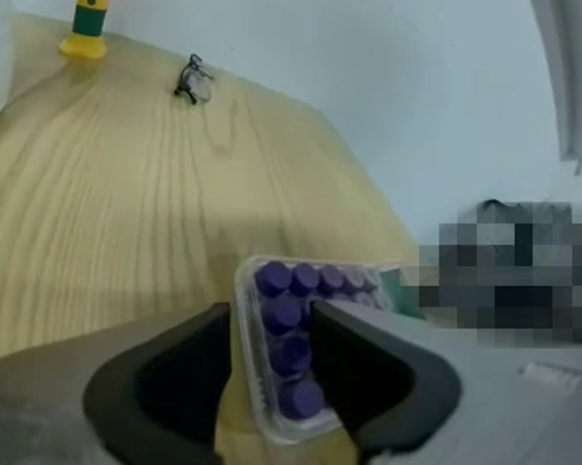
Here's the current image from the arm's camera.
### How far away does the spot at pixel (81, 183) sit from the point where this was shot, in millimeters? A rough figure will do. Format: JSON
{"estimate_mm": 117}

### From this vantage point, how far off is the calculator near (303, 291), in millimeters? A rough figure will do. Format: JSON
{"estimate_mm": 128}

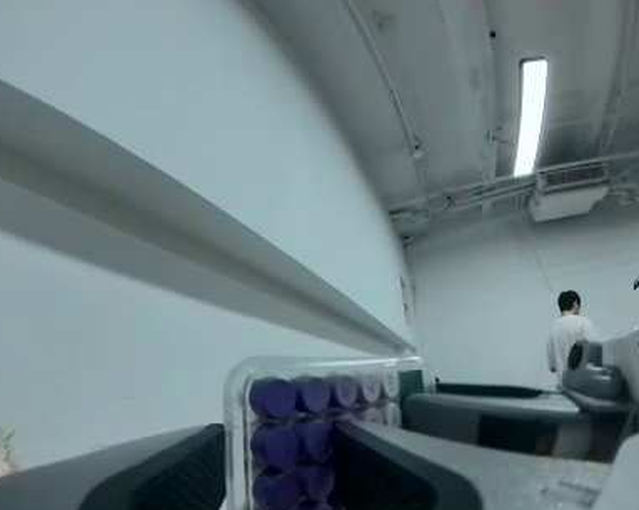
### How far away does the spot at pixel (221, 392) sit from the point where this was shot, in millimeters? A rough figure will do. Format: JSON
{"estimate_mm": 540}

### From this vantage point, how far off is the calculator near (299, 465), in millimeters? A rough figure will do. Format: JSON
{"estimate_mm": 90}

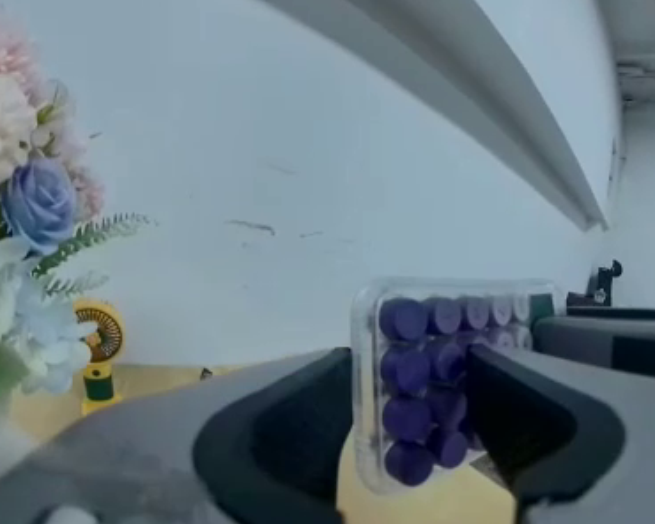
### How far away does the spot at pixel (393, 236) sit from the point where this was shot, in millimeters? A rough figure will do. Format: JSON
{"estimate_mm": 569}

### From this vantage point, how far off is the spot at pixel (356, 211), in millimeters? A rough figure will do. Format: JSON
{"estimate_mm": 509}

